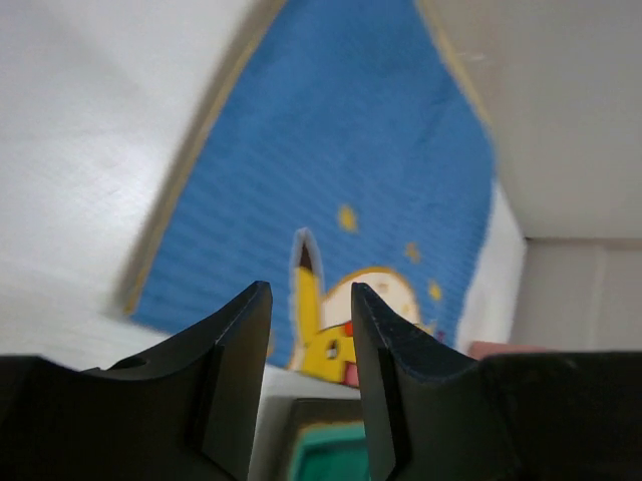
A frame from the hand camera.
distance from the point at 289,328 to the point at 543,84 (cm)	48
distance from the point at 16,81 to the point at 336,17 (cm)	22
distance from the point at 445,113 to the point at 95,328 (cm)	40
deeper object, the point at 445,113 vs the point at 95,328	point at 445,113
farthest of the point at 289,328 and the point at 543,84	point at 543,84
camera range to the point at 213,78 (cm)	24
